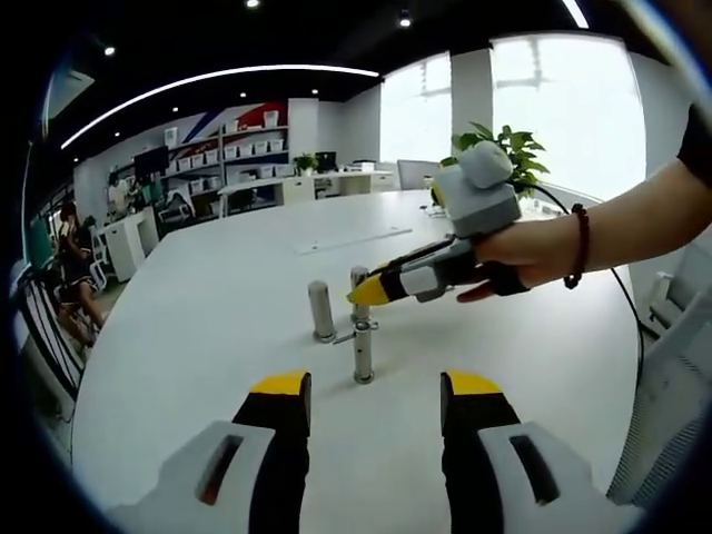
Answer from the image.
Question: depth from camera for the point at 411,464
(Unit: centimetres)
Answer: ~12.1cm

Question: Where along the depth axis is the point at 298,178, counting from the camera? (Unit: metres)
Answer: ~2.763m

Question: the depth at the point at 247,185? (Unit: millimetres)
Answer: ~2937mm

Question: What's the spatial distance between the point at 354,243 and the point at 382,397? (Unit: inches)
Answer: ~14.7in

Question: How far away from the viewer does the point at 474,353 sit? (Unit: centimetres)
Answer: ~21.8cm

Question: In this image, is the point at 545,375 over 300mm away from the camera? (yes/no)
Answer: no

